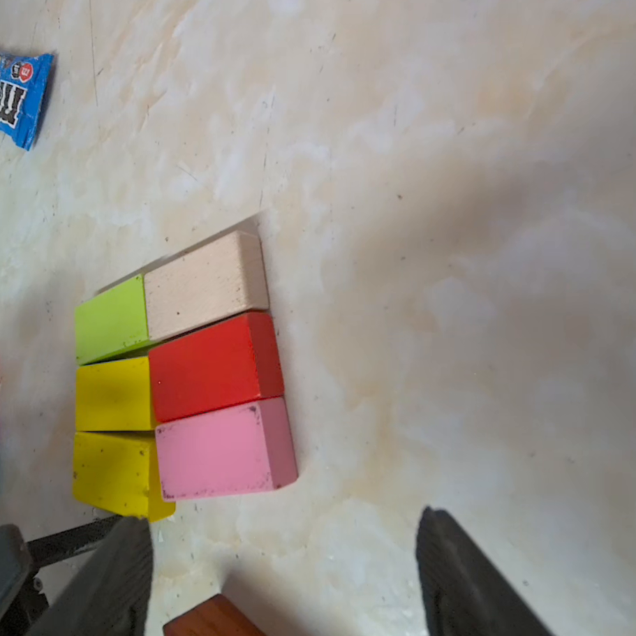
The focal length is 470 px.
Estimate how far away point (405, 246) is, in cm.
16.0
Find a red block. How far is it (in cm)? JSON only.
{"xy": [211, 370], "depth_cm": 18.7}
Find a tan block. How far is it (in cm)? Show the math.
Pixel: (207, 285)
Endpoints: (192, 250), (214, 321)
Apparent span = √((214 − 192)² + (321 − 250)²) = 74 px
Physical span ≈ 3.1 cm
Depth = focal length × physical span ÷ apparent span = 470 × 3.1 ÷ 74 = 19.7 cm
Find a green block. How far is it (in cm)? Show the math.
Pixel: (109, 318)
Endpoints: (102, 293), (119, 354)
Apparent span = √((119 − 102)² + (354 − 293)²) = 63 px
Physical span ≈ 3.2 cm
Depth = focal length × physical span ÷ apparent span = 470 × 3.2 ÷ 63 = 23.9 cm
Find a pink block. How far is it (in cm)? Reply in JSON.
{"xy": [225, 452], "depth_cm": 17.7}
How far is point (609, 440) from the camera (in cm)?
12.0
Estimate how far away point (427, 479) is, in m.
0.15
